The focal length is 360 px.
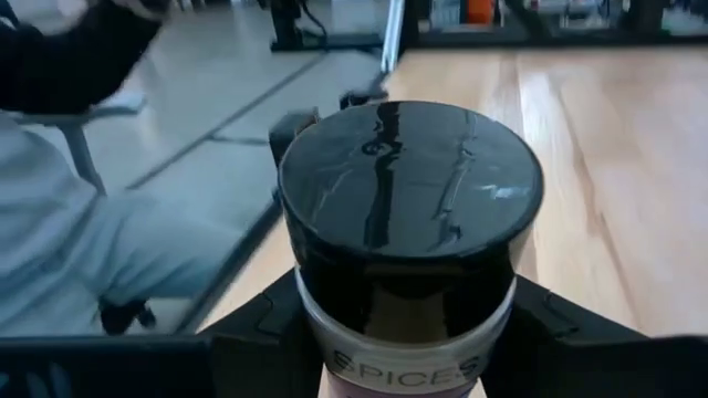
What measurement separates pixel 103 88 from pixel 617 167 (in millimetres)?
653

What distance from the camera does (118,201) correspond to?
0.59 m

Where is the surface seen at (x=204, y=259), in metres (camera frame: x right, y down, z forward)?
(-0.264, 0.102, 0.624)

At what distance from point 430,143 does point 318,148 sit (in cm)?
2.2

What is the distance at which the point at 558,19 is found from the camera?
0.57 meters

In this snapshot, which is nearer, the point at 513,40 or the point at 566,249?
the point at 566,249

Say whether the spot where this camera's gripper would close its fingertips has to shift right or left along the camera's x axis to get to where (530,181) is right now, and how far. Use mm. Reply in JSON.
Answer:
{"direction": "right", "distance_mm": 19}

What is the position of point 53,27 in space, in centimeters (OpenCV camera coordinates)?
(-40.9, -23.5, 48.3)

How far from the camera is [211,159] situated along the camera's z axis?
2.18m

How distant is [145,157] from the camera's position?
2.25 m

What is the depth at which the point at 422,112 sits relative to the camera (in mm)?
80

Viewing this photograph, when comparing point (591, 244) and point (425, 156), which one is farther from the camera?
point (591, 244)

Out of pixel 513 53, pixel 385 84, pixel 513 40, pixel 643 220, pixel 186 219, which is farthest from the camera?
pixel 186 219

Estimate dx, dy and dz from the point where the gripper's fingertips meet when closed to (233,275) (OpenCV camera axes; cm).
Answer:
(-9.2, 3.2, 13.1)

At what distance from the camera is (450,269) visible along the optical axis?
0.05m

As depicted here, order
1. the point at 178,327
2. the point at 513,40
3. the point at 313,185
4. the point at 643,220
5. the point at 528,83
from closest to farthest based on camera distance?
the point at 313,185
the point at 178,327
the point at 643,220
the point at 528,83
the point at 513,40

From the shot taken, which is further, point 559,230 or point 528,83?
point 528,83

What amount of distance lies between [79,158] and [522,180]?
1024 mm

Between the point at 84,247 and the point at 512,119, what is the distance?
23.42 inches

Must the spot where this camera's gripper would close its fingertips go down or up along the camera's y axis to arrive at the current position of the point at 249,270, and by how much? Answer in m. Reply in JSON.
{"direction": "down", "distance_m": 0.029}

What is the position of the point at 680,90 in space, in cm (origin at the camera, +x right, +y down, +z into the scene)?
(35.2, -12.0, 38.6)

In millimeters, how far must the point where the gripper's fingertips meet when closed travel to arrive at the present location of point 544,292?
45

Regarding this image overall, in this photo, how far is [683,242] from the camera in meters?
0.22

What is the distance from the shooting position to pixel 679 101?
1.201ft

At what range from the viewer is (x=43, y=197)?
0.49 m

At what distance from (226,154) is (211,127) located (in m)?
0.43

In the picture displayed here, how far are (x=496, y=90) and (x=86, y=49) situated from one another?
0.55 meters
